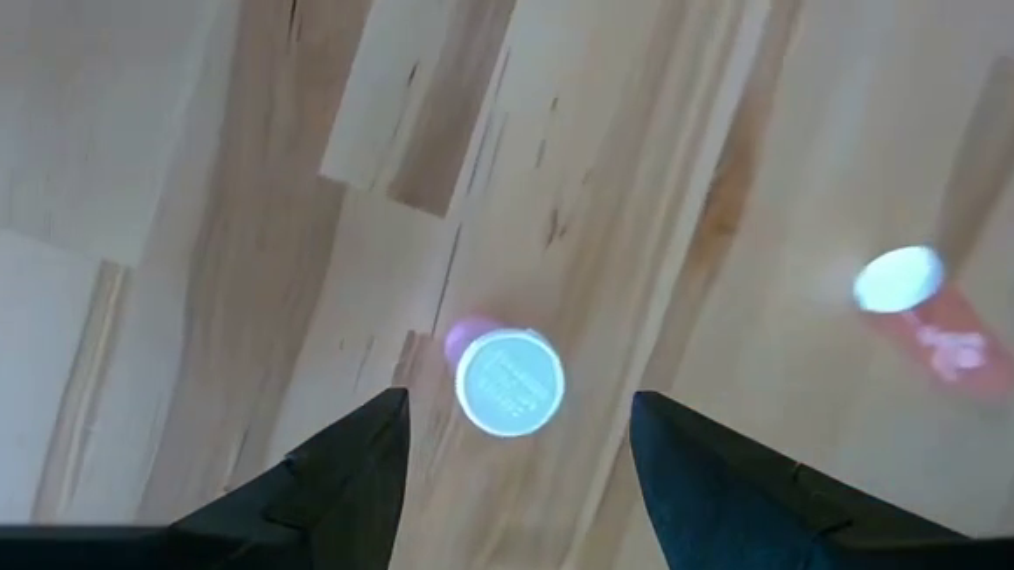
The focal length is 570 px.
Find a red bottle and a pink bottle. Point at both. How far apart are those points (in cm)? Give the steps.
Red bottle: pixel (934, 315), depth ≈ 23.3 cm
Pink bottle: pixel (507, 380), depth ≈ 13.8 cm
Gap across the image ≈ 18.3 cm
Depth gap = 23.3 - 13.8 = 9.5 cm
Straight-line distance = sqrt(gap across the image^2 + depth gap^2) = sqrt(18.3^2 + 9.5^2) = 20.6 cm
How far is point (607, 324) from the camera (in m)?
0.212
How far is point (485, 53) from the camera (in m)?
0.192
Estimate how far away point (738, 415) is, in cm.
22.5
